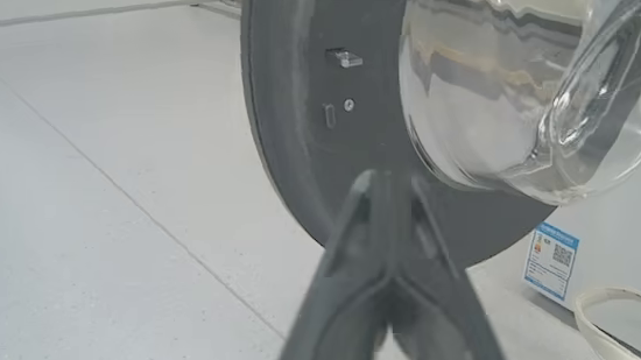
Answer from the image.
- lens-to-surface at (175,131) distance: 1.42 meters
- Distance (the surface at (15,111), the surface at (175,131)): 0.42 meters
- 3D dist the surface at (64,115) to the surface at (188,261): 0.72 meters
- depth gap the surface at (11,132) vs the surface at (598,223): 0.67 meters
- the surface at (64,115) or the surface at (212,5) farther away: the surface at (212,5)
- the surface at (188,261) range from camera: 0.98 meters
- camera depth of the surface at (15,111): 1.51 meters
